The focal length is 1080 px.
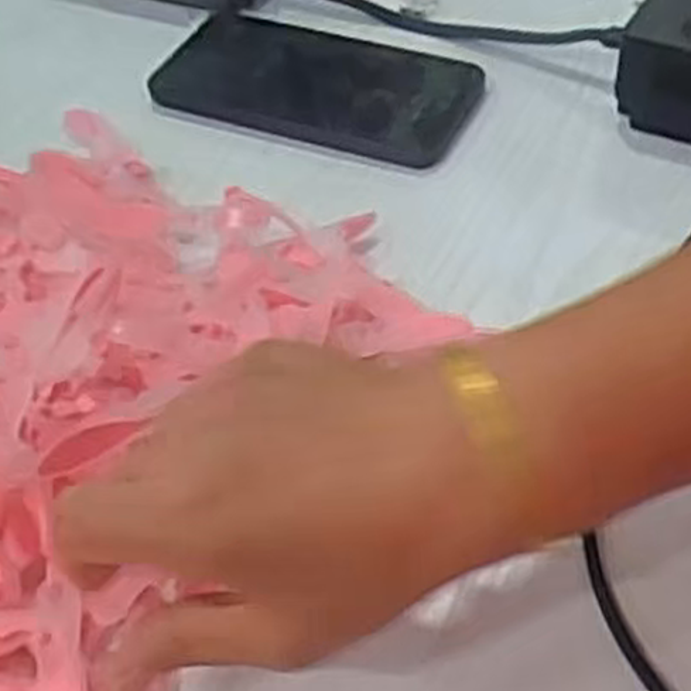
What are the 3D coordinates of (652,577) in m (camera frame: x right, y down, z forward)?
(0.101, 0.076, 0.346)

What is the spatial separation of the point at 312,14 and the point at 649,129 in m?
0.196

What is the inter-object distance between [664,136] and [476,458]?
0.927 feet

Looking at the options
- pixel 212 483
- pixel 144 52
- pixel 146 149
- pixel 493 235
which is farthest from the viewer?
pixel 144 52

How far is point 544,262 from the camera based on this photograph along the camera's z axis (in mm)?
459

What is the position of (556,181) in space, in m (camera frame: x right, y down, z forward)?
(0.097, -0.075, 0.495)

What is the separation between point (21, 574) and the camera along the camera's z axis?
34.0 centimetres

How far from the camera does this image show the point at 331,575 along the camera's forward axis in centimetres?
26.9

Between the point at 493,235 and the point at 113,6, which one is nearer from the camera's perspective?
the point at 493,235

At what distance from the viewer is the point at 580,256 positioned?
0.458 m

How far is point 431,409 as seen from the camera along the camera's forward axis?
28.2 centimetres

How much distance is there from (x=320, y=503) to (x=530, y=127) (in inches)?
12.03

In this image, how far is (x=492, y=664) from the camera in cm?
33.6

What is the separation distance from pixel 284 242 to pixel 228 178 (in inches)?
3.39

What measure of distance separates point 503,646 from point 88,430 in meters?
0.150

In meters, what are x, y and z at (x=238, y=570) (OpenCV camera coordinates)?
(-0.026, 0.056, 0.270)

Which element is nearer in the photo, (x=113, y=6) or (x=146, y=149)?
(x=146, y=149)

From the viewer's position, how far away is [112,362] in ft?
1.226

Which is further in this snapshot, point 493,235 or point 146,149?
point 146,149

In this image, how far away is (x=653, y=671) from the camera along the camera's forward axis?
325 millimetres

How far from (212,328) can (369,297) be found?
64 mm

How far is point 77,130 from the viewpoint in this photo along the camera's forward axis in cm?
54.8

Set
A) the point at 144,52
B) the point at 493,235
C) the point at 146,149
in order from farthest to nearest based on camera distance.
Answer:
the point at 144,52, the point at 146,149, the point at 493,235
